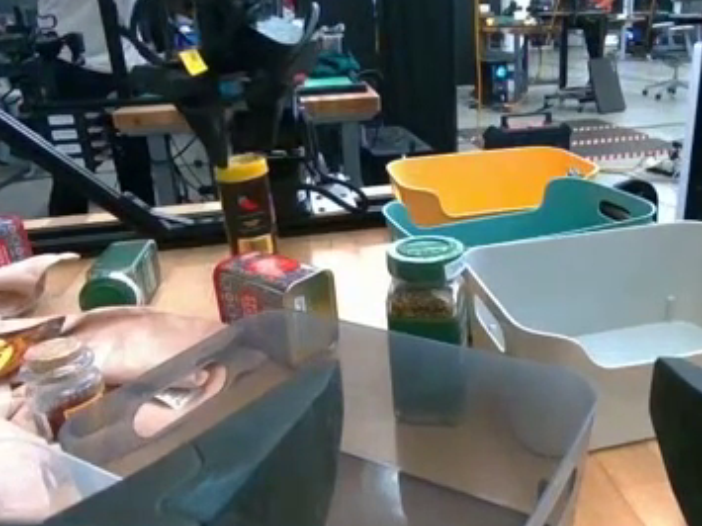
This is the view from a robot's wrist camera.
**Question:** After mirroring the image top-to-bottom, on which side of the gripper, right or left, would the small jar at (x=64, y=376) sit?
**Answer:** left

**Question:** If the green-lidded jar at (x=428, y=305) is handed over to where the small jar at (x=64, y=376) sits, which way does it travel in the image, left or right?
**Answer:** left

